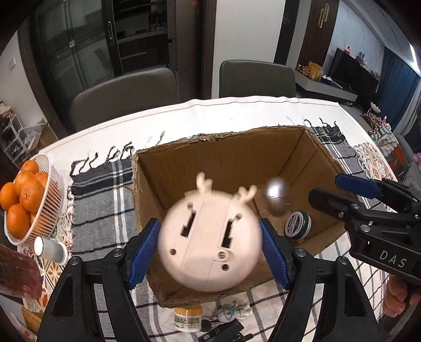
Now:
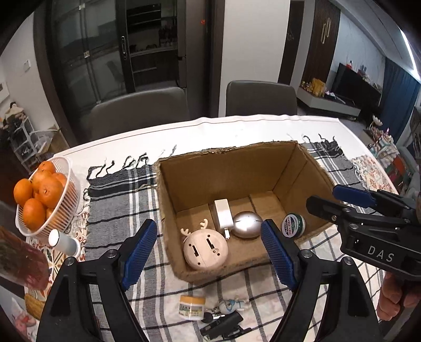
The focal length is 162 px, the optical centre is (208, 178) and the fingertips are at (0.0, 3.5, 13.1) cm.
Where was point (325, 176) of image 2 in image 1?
[337, 167]
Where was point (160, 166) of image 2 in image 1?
[139, 160]
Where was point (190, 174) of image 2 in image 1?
[177, 167]
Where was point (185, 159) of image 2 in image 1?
[171, 148]
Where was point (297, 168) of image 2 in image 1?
[305, 158]
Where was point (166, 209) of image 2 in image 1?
[147, 207]
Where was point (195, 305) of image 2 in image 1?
[192, 317]
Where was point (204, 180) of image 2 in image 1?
[195, 173]
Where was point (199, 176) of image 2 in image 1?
[189, 169]
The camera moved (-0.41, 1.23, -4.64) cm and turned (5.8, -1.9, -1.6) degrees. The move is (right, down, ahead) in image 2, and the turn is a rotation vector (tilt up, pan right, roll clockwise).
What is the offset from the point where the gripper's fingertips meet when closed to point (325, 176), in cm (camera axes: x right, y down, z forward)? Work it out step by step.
Match in image 1: (337, 167)
Lens distortion: too large to triangulate
Depth ≈ 19.8 cm
Right of the camera ≈ 17.6 cm
Down from the camera ≈ -0.4 cm
Offset = (right, down, depth) - fingertips = (17.6, -0.4, 19.8) - (0.0, 3.5, 13.1) = (17.6, -3.9, 6.7) cm
Between the fingers? no
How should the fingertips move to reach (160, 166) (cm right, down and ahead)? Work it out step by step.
Match in image 1: (139, 160)
Lens distortion: too large to triangulate
Depth ≈ 20.3 cm
Right of the camera ≈ -6.2 cm
Down from the camera ≈ -1.6 cm
Offset = (right, down, depth) - fingertips = (-6.2, -1.6, 20.3) - (0.0, 3.5, 13.1) = (-6.2, -5.1, 7.2) cm
Between the fingers? no
